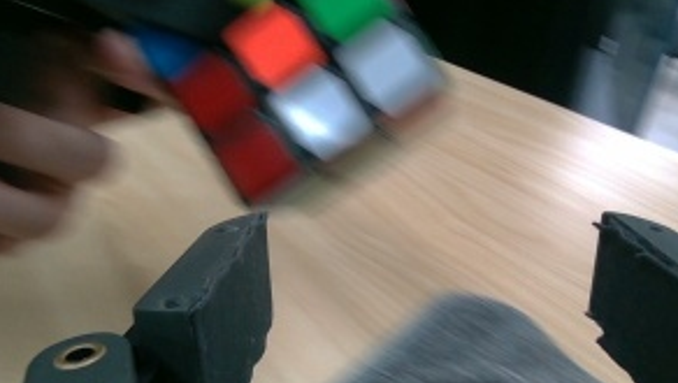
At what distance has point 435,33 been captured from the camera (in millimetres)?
1511

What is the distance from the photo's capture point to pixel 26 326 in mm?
252

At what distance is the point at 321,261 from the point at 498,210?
0.457ft

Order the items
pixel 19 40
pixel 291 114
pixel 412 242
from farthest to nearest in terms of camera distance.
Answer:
pixel 412 242 → pixel 19 40 → pixel 291 114

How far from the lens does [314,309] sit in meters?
0.26

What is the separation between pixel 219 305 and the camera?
0.244 ft

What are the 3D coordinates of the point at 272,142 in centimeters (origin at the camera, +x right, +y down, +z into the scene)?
(-1.5, -1.1, 11.9)

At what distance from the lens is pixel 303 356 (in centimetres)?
23.6

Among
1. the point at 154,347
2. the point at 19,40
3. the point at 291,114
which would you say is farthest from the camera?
the point at 19,40

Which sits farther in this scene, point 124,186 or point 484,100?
point 484,100

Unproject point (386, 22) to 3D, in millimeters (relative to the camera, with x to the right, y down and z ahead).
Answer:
(11, -38, 114)

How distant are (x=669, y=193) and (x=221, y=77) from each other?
400 millimetres

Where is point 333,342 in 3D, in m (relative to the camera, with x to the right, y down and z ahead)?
(-0.002, 0.074, 0.244)

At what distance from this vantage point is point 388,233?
0.33 meters

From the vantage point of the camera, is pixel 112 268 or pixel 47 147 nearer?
pixel 47 147

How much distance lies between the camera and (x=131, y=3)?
0.12 meters

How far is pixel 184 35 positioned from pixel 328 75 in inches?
1.32

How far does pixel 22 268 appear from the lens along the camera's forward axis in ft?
0.95

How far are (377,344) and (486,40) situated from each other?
4.585ft

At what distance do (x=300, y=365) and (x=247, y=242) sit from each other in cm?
15.9

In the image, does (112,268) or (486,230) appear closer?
(112,268)

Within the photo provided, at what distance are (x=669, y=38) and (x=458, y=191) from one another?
1.75 meters

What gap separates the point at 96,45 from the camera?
0.19 meters
